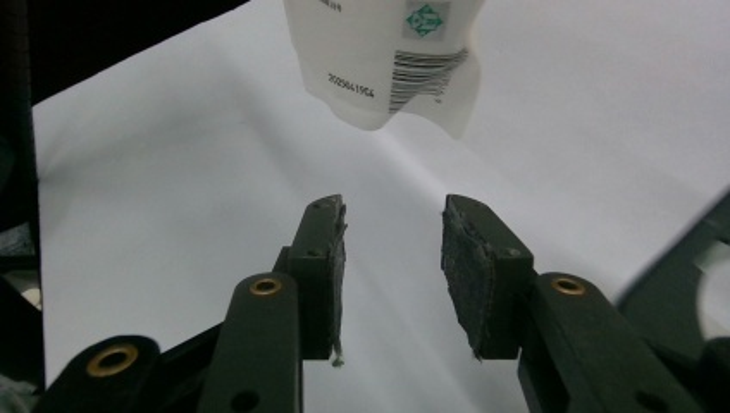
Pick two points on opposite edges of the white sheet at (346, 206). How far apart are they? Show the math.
Real size ~ 40.9 cm
Edge pixels: (42, 206), (708, 206)
Size in the image = 708 - 42 = 666 px
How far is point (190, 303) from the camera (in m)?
0.201
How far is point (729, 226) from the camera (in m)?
0.170
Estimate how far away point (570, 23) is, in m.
0.273
